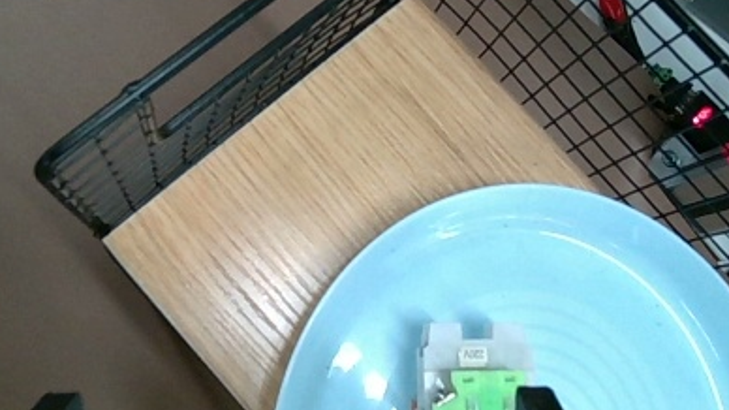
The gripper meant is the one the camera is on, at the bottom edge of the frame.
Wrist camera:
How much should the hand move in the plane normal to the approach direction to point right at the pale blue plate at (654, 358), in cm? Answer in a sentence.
Aligning the claw with the pale blue plate at (654, 358) in the gripper frame takes 12.2cm right and 3.0cm down.
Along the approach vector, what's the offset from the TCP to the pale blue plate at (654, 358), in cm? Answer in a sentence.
Projected onto the approach axis, the distance from the fingertips to the pale blue plate at (654, 358) comes to 9.9cm.
